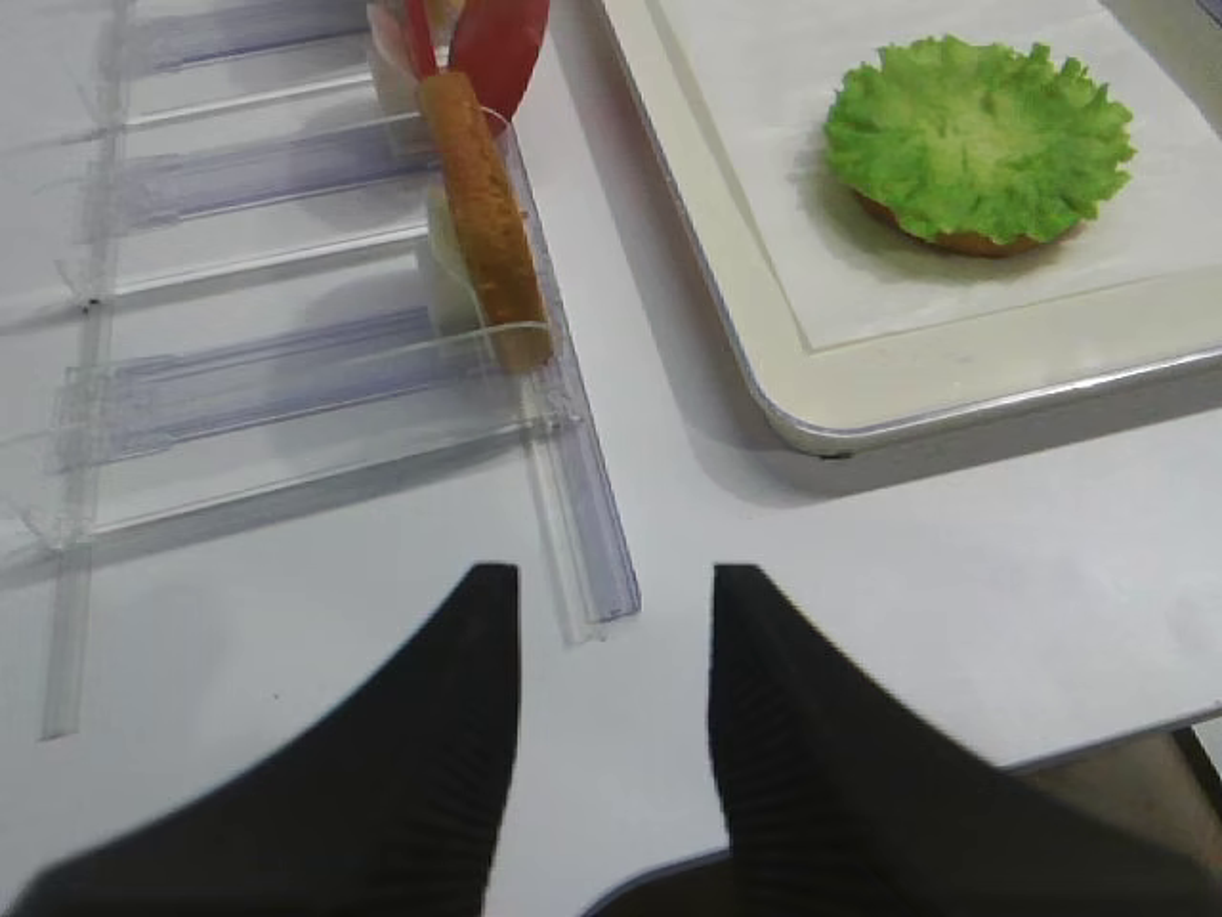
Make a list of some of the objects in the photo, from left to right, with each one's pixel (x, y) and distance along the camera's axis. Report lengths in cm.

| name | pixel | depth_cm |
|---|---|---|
| red tomato slice | [417, 31] | 35.2 |
| brown bread slice | [489, 226] | 26.7 |
| red tomato slice | [497, 44] | 37.2 |
| white paper sheet | [768, 73] | 43.1 |
| metal tray | [844, 400] | 33.1 |
| brown bread slice | [974, 245] | 35.2 |
| green lettuce | [1001, 144] | 37.2 |

